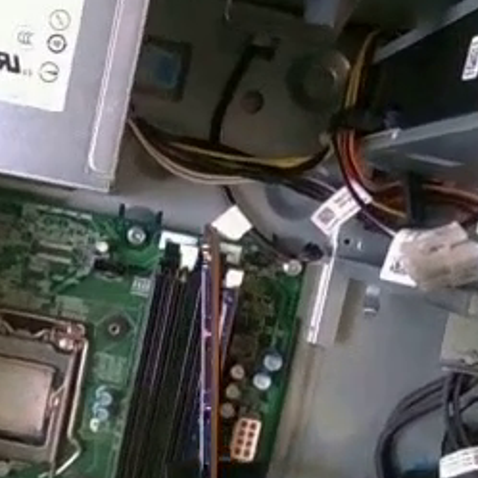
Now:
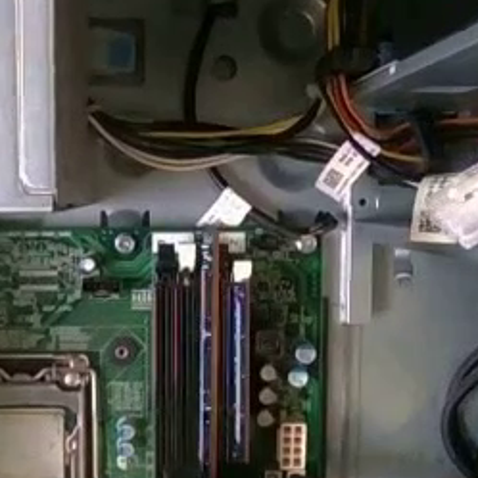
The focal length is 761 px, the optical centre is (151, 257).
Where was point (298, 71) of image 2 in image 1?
[315, 118]
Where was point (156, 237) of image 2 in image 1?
[165, 235]
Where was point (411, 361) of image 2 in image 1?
[361, 388]
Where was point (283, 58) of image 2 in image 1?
[304, 104]
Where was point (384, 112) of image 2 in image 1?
[381, 168]
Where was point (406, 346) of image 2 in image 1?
[359, 374]
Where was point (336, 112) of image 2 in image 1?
[341, 160]
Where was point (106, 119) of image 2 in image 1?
[143, 125]
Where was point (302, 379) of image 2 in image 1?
[265, 383]
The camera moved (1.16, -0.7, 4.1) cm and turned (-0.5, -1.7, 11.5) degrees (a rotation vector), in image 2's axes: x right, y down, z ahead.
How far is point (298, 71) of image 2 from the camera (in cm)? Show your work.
In image 1: (315, 118)
Lens distortion: small
With the camera's turn undone = (315, 118) rotated by (0.5, 1.7, -11.5) degrees = (307, 78)
Disparity in x = 307 − 298 = 9 px, too small to triangulate
Estimated depth ≈ 30.9 cm
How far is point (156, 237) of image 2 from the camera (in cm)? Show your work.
In image 1: (165, 235)
Lens distortion: small
With the camera's turn undone = (165, 235) rotated by (0.5, 1.7, -11.5) degrees = (182, 224)
Disparity in x = 182 − 156 = 26 px
Pixels from centre = 182 − 151 = 31 px
Depth = (focal length × move right − pixels from centre × move ahead) ÷ disparity = (761 × 1.16 − 31 × 4.1) ÷ 26 = (882.76 − 127.1) ÷ 26 = 755.66 ÷ 26 = 29.1 cm
